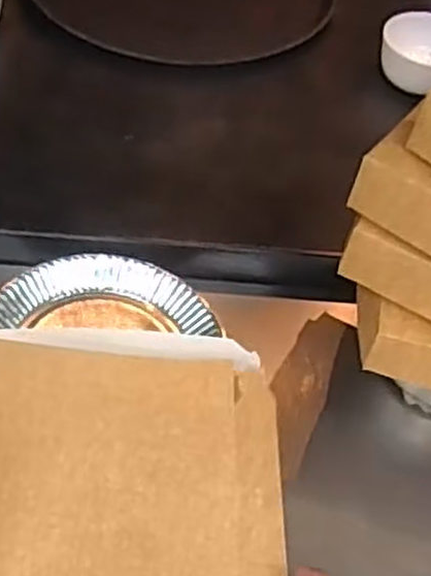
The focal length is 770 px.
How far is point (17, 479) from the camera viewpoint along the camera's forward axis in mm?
543

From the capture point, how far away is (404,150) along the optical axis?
0.534 m

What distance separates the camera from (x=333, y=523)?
2.070ft

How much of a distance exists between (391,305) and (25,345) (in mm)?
268

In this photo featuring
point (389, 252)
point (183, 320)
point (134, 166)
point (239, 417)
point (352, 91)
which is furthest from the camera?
point (352, 91)

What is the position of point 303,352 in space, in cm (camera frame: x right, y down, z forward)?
(8.1, 6.1, 72.0)

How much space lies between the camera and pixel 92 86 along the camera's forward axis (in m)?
0.857

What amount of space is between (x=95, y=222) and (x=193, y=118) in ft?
0.594

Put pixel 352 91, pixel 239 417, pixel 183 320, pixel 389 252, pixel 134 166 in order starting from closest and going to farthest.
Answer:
pixel 389 252, pixel 239 417, pixel 183 320, pixel 134 166, pixel 352 91

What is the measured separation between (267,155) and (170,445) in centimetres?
36.5

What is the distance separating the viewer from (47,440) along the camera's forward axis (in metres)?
0.561

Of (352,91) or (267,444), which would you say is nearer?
(267,444)

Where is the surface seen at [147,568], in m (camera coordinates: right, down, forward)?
(-0.049, 0.205, 0.545)

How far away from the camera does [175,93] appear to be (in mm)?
876

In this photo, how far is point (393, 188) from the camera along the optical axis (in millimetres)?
532

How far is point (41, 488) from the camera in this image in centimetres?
54.9

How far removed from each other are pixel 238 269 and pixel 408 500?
10.41 inches

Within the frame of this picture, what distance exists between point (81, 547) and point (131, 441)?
0.089 m

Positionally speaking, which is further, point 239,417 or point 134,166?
point 134,166

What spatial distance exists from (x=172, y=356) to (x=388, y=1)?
26.81 inches

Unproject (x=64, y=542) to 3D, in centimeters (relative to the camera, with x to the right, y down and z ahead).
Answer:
(-11.1, 18.7, 54.2)

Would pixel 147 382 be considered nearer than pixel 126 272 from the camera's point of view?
Yes

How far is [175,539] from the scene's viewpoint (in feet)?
1.831
